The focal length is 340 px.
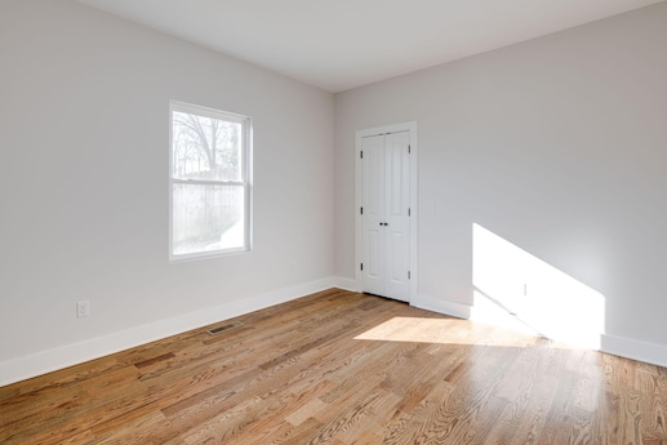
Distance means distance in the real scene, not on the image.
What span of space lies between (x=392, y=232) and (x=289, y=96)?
216 centimetres

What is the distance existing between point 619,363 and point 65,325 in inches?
169

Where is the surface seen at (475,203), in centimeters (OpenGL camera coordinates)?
(150, 21, -357)

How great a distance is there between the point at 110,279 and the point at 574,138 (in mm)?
4144

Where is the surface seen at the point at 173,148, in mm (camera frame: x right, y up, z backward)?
(-1538, 712, -3307)

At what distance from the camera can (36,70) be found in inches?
97.7

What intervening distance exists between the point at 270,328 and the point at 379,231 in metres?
1.86

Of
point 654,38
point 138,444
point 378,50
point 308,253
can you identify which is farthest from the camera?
point 308,253

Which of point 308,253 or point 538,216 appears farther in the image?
point 308,253

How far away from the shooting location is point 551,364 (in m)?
2.66

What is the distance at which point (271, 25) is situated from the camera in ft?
9.64

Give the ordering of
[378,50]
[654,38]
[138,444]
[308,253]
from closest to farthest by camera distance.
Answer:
1. [138,444]
2. [654,38]
3. [378,50]
4. [308,253]

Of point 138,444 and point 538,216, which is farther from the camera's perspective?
point 538,216

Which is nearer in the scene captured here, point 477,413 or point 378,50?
point 477,413

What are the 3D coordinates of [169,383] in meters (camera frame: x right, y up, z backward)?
(-1.13, -1.11, -2.44)

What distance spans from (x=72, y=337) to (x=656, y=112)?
4821 mm

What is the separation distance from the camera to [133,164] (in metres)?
2.98

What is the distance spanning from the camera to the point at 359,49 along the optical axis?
3.39 m

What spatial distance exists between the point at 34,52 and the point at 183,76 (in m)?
1.08

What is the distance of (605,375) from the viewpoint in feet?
8.13

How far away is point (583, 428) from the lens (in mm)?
1925

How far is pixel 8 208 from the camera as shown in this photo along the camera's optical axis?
241 cm

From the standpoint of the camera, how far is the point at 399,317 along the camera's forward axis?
373cm
